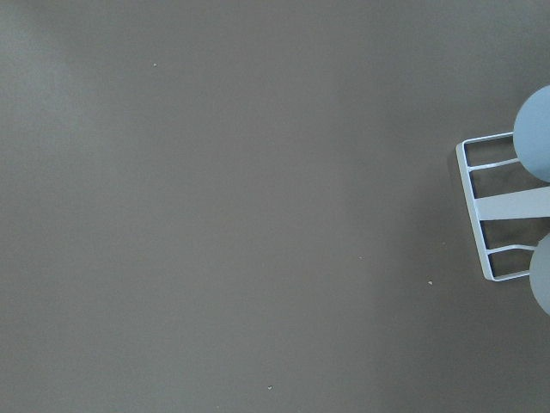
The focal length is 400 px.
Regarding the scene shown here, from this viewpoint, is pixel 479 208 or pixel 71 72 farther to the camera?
pixel 71 72

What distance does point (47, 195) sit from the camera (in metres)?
0.383

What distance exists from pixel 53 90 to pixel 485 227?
0.435 metres

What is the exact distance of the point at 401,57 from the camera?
38.8 centimetres

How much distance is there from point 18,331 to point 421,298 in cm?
37.9

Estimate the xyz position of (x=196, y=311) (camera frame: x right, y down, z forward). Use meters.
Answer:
(-0.074, 0.096, 0.374)

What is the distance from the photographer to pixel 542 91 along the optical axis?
288mm

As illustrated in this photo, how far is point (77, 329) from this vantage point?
1.227 feet

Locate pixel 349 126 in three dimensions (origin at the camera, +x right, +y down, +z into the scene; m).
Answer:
(0.071, -0.079, 0.384)

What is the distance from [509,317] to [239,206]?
27.2 centimetres

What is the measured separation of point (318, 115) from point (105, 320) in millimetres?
279

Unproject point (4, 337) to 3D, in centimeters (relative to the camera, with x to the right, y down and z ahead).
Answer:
(-25.5, 12.1, 37.4)

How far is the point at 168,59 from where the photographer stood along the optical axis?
1.281ft

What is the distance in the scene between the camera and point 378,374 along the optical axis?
36.8cm

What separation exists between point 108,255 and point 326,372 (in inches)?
9.11

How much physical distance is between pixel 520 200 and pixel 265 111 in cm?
22.9

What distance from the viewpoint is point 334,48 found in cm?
38.9

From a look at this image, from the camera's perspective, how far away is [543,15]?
38.9 cm

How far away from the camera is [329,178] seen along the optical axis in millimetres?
381
